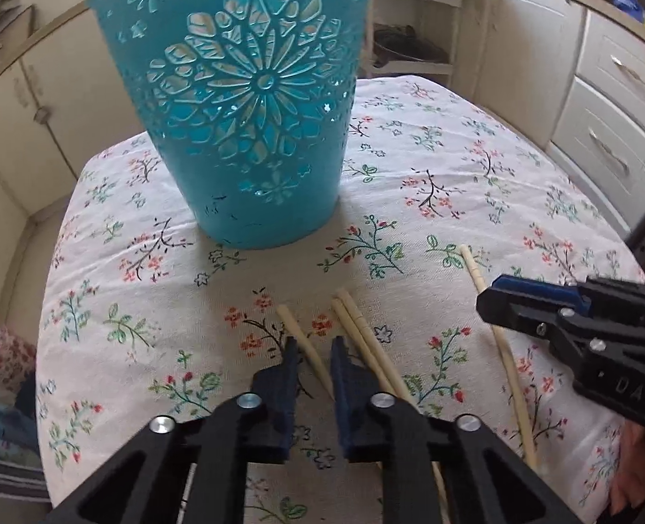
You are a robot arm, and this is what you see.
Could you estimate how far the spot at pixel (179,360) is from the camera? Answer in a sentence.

The depth is 124 mm.

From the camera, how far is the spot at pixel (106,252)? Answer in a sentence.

That's 165 mm.

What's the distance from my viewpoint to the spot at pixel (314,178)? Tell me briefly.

Maybe 139 mm.

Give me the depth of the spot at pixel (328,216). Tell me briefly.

Close to 177 mm.

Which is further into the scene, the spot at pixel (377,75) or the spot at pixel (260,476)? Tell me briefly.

Looks like the spot at pixel (377,75).

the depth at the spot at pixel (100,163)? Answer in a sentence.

The spot at pixel (100,163) sits about 237 mm away.

